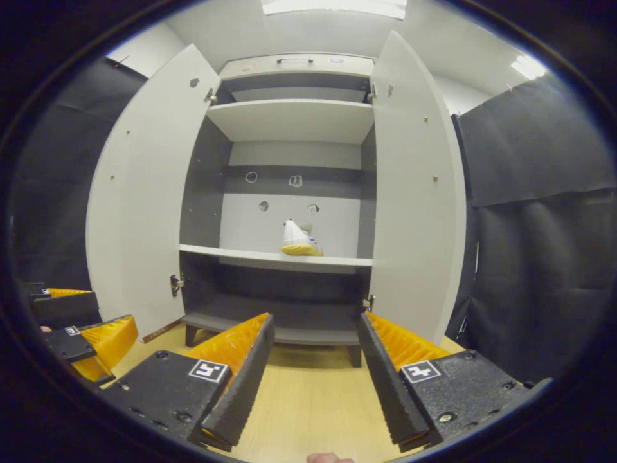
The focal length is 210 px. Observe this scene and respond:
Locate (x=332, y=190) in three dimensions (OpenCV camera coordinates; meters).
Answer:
(0.085, -0.167, 0.715)

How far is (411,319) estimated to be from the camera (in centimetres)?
22.3

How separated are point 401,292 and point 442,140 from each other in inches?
9.45

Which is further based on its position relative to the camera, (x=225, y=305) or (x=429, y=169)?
(x=225, y=305)

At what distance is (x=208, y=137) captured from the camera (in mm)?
534

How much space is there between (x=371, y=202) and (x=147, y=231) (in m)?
0.548

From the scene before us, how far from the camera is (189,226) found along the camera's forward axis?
19.65 inches

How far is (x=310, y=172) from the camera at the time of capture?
28.34 inches

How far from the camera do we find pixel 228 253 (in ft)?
1.398

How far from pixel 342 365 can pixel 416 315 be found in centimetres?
35.1

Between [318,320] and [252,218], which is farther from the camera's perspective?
[252,218]

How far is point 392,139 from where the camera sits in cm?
33.6

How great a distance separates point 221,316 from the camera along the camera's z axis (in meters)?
0.454

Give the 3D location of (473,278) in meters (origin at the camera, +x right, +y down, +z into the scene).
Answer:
(0.937, 0.298, 0.866)

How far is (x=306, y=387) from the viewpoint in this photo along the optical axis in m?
0.330

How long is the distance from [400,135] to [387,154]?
0.223ft

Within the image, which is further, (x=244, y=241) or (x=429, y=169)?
(x=244, y=241)

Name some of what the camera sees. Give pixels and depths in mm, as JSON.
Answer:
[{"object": "white shoe cabinet", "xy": [294, 121], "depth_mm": 580}, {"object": "yellow sole", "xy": [297, 251], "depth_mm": 411}]
